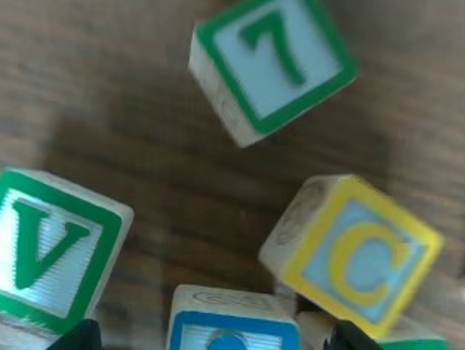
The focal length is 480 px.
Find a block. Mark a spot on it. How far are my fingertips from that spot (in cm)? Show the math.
Where the fingertips would meet: pixel (206, 348), depth: about 9.5 cm
Block: pixel (271, 65), depth: about 11.2 cm
Forward = object depth - fingertip depth = 11.2 - 9.5 = 1.7 cm
Right of the fingertips: about 1.5 cm
Down from the fingertips: about -6.0 cm
Total distance = sqrt(forward^2 + right^2 + down^2) = sqrt(1.7^2 + 1.5^2 + (-6.0)^2) = 6.4 cm
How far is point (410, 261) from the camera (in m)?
0.114
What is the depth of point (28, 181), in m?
0.107
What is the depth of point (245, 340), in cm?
11.0
